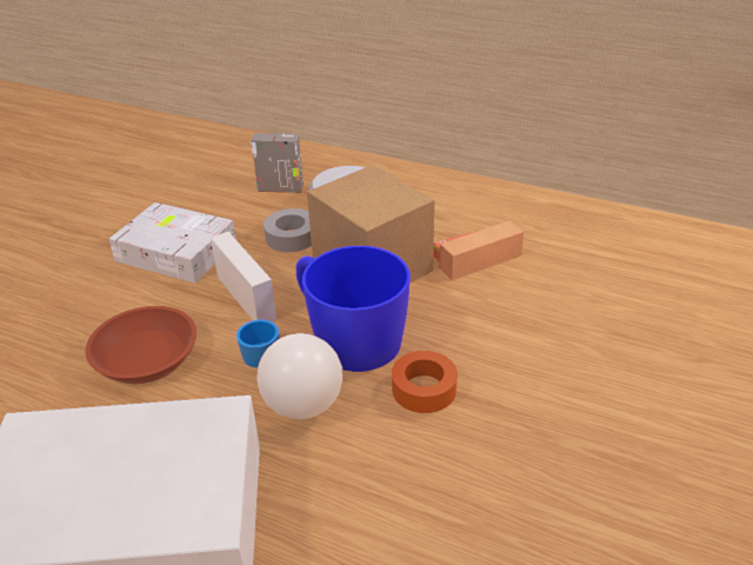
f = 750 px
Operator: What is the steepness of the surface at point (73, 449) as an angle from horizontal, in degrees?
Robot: 0°
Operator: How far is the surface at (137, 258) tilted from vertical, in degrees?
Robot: 0°
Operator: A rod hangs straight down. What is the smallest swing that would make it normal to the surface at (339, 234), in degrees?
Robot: 90°
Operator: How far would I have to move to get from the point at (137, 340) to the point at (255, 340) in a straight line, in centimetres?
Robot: 11 centimeters
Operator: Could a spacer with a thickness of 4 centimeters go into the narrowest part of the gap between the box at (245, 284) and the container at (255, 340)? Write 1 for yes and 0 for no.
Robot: 0
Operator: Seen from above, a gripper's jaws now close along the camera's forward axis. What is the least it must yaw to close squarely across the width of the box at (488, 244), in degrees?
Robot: 28°
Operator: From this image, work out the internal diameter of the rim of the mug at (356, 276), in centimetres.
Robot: 9 centimeters
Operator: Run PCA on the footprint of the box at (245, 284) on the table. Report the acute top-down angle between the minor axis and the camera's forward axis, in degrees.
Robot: 57°
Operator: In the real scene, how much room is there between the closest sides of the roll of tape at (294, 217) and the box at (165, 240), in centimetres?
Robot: 3 centimeters
